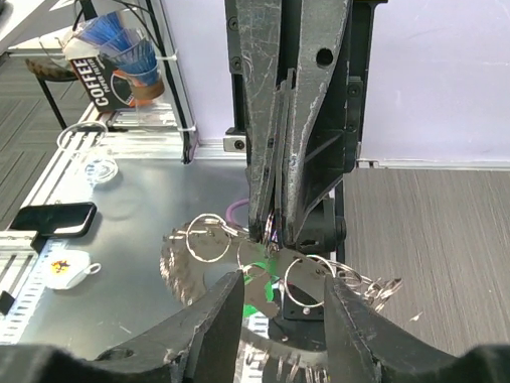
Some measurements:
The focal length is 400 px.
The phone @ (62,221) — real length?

5.7 inches

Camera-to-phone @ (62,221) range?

27.0 inches

